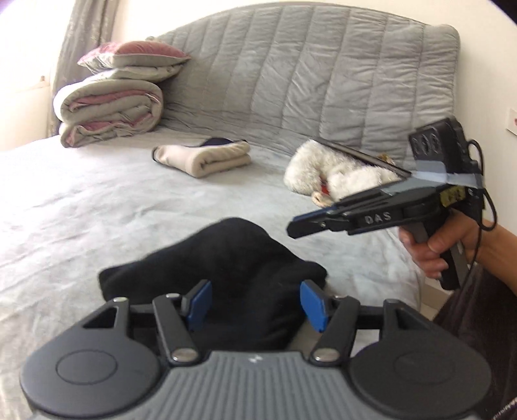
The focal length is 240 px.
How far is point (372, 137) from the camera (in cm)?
60.8
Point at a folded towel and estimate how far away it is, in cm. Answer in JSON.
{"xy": [207, 158], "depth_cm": 52.6}
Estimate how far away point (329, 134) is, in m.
0.681
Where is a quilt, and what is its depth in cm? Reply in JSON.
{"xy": [110, 110], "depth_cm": 81.2}
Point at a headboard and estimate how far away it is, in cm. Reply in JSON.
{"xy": [307, 81], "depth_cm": 68.4}
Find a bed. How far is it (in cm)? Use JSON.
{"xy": [81, 207], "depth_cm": 35.3}
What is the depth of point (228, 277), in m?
0.221
